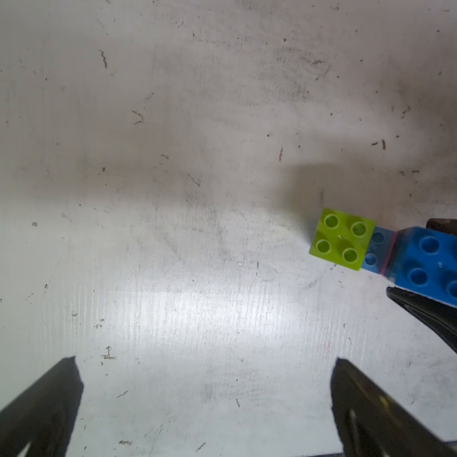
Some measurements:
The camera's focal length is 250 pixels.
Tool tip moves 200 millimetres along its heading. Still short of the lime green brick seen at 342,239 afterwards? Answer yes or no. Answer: no
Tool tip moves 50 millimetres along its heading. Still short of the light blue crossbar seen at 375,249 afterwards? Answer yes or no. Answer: yes
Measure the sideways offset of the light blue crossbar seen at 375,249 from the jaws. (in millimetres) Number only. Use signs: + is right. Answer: +124
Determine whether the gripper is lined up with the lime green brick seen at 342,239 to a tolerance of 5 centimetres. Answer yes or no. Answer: no
